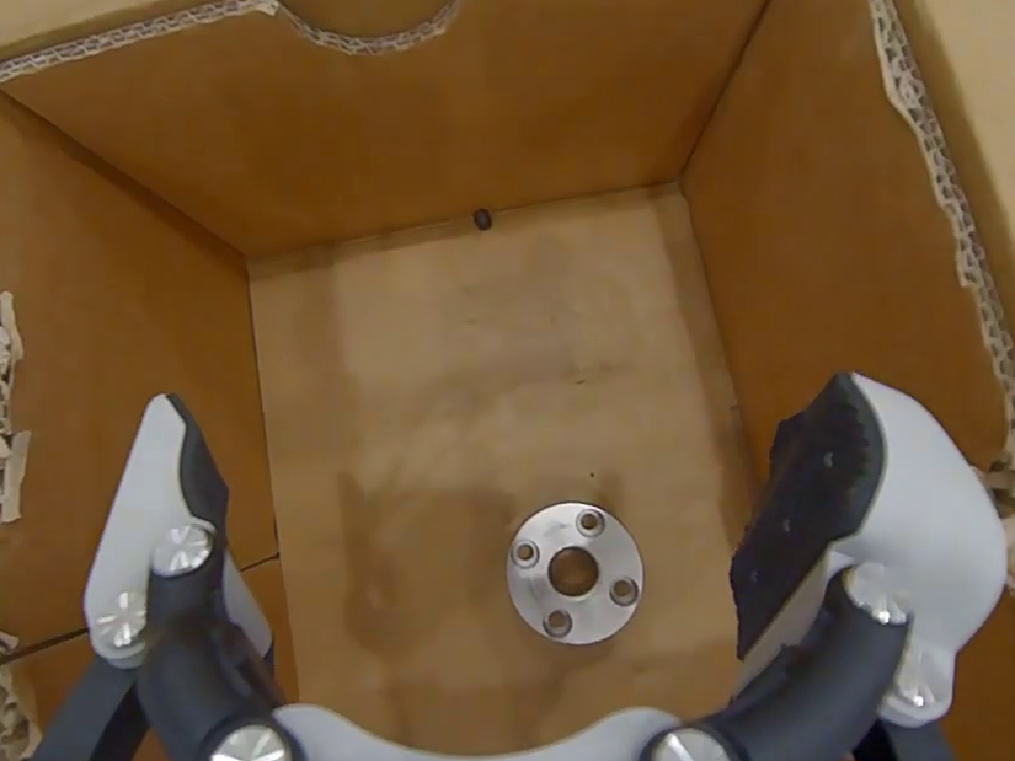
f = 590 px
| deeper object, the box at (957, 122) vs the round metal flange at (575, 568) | round metal flange |
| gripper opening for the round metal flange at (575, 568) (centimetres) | 5.4 |
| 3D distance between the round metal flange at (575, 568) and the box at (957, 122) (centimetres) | 19.5 |
